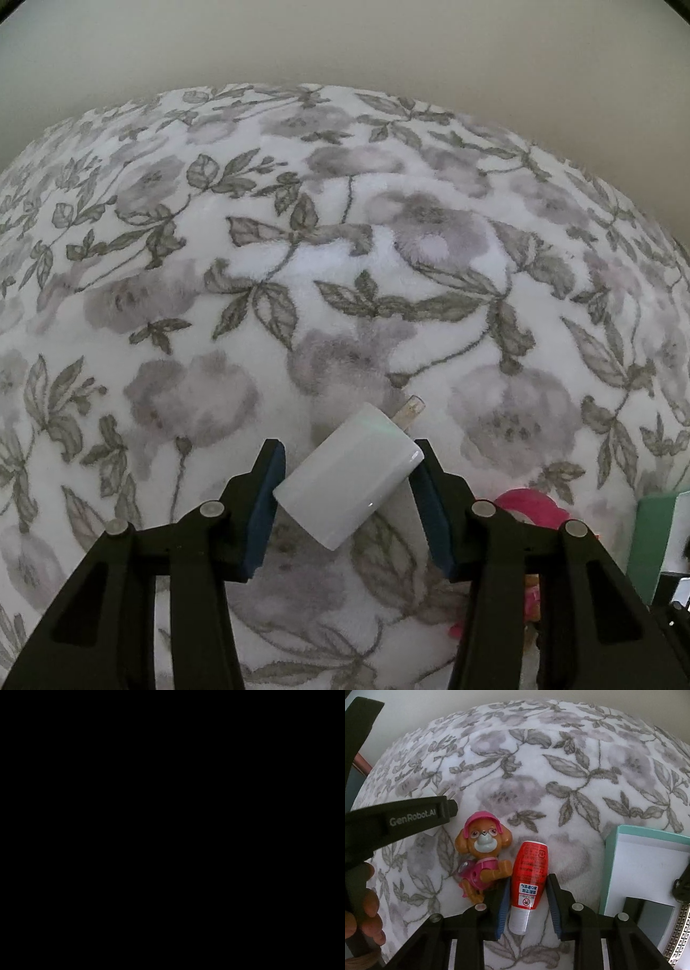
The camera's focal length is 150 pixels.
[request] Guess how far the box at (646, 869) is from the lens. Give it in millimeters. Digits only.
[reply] 99
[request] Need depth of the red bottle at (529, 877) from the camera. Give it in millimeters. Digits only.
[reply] 107
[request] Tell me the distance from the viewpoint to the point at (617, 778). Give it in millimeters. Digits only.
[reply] 142
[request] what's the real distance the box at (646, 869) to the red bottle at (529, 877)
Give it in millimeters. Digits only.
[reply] 109
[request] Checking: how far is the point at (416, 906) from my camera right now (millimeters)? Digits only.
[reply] 138
